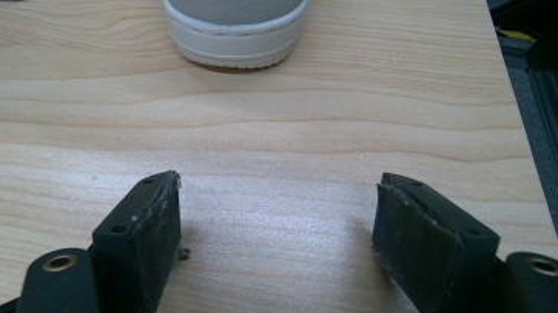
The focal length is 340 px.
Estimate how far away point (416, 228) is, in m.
0.076
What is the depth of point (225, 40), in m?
0.126
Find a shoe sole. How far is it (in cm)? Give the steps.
Location: (245, 45)
Endpoints: (171, 34), (298, 34)
Size in pixels = 298 - 171 = 127 px
Actual size ≈ 5.1 cm
Distance from the camera = focal length · actual size / size in pixels = 340 · 5.1 / 127 = 13.7 cm
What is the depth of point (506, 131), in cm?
12.8
